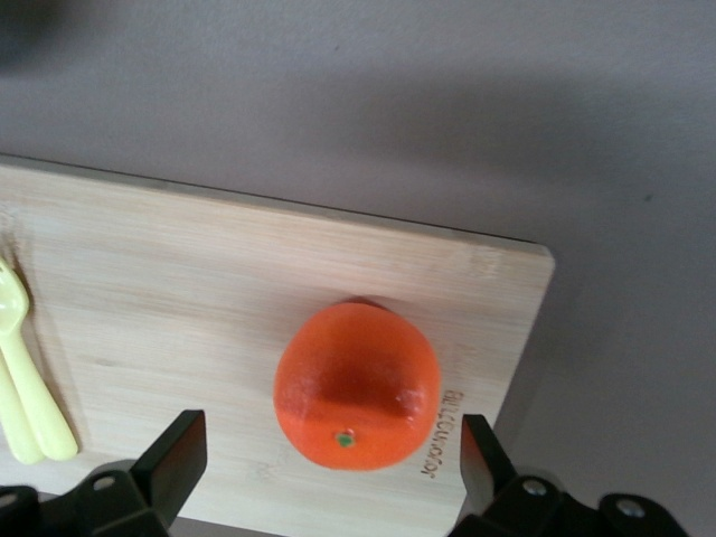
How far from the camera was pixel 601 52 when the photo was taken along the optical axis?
0.171m

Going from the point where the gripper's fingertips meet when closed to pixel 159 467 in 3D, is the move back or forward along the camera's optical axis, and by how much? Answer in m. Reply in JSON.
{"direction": "back", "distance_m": 0.049}

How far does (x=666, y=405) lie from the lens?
0.244 m

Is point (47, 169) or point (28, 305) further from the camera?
point (28, 305)

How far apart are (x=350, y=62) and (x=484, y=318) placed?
13.1 centimetres

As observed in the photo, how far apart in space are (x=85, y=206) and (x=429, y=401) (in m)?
0.182

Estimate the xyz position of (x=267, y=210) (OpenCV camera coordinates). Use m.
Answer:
(-0.043, -0.029, 0.198)

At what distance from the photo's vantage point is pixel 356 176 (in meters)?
0.200

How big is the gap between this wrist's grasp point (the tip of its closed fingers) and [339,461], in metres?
0.030

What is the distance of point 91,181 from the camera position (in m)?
0.199

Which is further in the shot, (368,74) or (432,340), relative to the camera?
(432,340)

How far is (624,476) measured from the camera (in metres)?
0.270

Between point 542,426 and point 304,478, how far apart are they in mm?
150

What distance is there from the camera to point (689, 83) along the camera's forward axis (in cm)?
17.3

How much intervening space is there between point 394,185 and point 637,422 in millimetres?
200

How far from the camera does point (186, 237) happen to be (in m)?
0.206

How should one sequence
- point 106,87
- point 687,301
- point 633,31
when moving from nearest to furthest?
point 633,31 < point 106,87 < point 687,301

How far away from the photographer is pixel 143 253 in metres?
0.211

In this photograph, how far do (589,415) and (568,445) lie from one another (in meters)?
0.026

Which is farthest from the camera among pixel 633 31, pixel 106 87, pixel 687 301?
pixel 687 301

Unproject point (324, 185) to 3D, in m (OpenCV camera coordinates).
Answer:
(-0.017, -0.041, 0.203)

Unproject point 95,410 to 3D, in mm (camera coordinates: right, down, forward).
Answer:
(-163, 84, 263)

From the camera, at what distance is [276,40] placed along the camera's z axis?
17.8 centimetres

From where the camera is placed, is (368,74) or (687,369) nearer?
(368,74)

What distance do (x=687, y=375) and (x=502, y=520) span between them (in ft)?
0.678

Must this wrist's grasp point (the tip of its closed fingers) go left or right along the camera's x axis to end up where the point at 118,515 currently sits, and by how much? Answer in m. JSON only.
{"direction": "left", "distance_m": 0.041}

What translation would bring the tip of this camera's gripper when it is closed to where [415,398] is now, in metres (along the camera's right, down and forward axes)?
(0.032, -0.011, 0.013)
